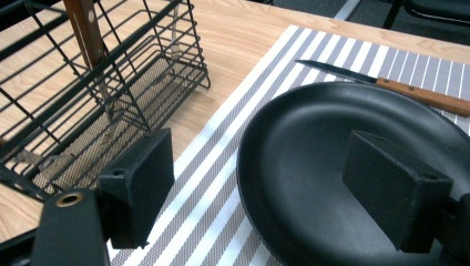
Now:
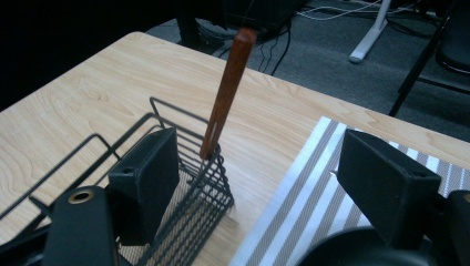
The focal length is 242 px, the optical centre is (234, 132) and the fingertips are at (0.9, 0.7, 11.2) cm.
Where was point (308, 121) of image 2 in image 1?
[278, 29]
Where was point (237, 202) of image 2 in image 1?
[213, 86]
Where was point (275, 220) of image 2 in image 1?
[245, 96]
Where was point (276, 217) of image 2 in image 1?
[246, 94]
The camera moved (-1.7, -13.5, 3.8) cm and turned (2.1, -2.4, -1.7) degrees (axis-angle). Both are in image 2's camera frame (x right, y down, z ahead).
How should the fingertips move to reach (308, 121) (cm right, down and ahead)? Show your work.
In image 1: (278, 29)
Lens distortion: small
Corrected for the turn = (278, 29) rotated by (-2.1, 2.4, 1.7) degrees = (291, 40)
Parallax in y = 40 - 121 = -81 px
Pixels from centre = 40 - 132 = -92 px
Depth = (focal length * move down - pixels from centre * move ahead) / parallax = (242 * (-13.5) - (-92) * 3.8) / (-81) = (-3267 - (-349.6)) / (-81) = -2917.4 / (-81) = 36.0 cm
Right of the camera = (x - centre x) * depth / focal length = (308 - 234) * 36.0 / 242 = 11.0 cm
Down from the camera = (y - centre y) * depth / focal length = (121 - 132) * 36.0 / 242 = -1.6 cm
From the fingertips = (right, down, depth) - fingertips = (11.0, -1.6, 36.0) - (0.9, 0.7, 11.2) = (10.1, -2.3, 24.8) cm
Would closing now pinch that exact spot? no
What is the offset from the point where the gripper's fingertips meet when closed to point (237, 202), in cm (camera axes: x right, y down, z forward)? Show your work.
In image 1: (213, 86)
Lens distortion: small
Corrected for the turn = (213, 86) rotated by (-2.1, 2.4, 1.7) degrees = (225, 95)
Parallax in y = 95 - 202 = -107 px
Pixels from centre = 95 - 132 = -37 px
Depth = (focal length * move down - pixels from centre * move ahead) / parallax = (242 * (-13.5) - (-37) * 3.8) / (-107) = (-3267 - (-140.6)) / (-107) = -3126.4 / (-107) = 29.2 cm
Right of the camera = (x - centre x) * depth / focal length = (237 - 234) * 29.2 / 242 = 0.4 cm
Down from the camera = (y - centre y) * depth / focal length = (202 - 132) * 29.2 / 242 = 8.4 cm
From the fingertips = (right, down, depth) - fingertips = (0.4, 8.4, 29.2) - (0.9, 0.7, 11.2) = (-0.5, 7.7, 18.0) cm
Would closing now pinch that exact spot? no
